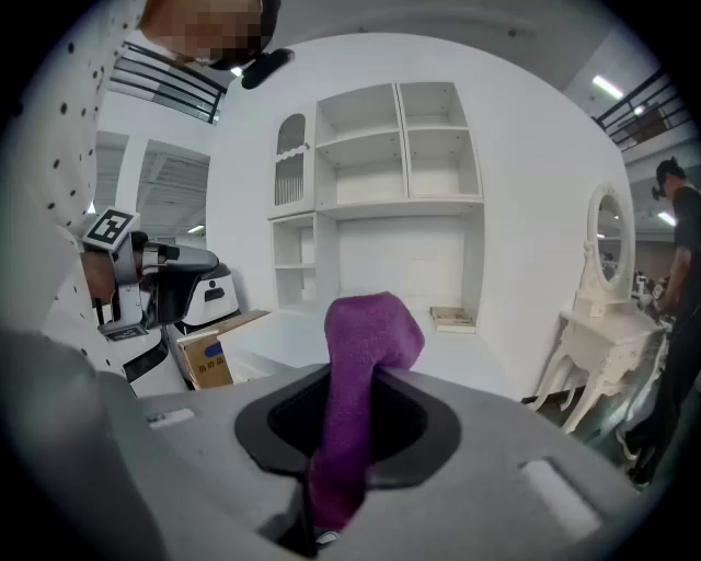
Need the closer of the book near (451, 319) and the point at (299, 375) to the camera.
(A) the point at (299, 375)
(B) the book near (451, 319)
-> (A) the point at (299, 375)
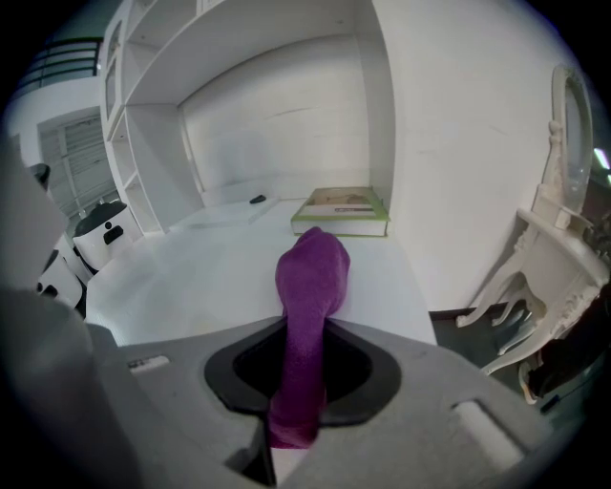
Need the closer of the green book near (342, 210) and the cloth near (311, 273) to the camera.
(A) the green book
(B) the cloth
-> (B) the cloth
